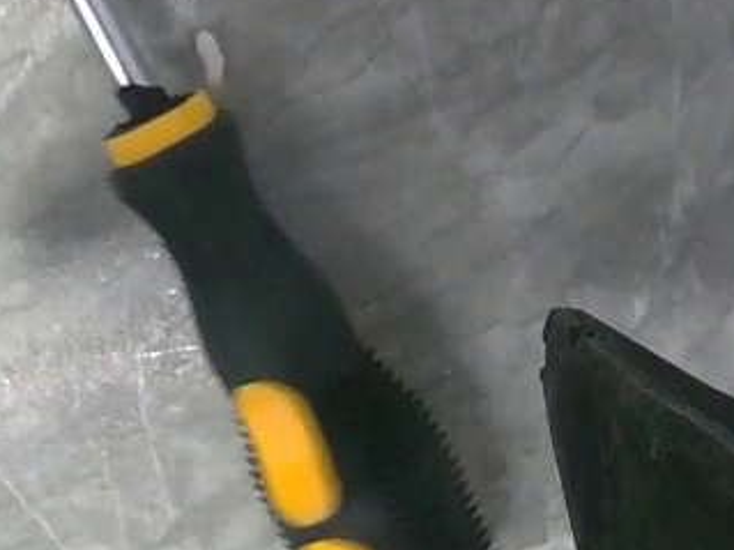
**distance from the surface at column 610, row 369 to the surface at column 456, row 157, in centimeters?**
4.9 centimeters

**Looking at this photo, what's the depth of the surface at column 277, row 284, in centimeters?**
14.5 centimeters

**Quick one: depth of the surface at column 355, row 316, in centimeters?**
16.8 centimeters

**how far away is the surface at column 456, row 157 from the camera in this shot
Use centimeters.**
15.7 centimeters

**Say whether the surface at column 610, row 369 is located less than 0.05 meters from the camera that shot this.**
no

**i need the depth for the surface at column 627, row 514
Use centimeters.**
11.6 centimeters

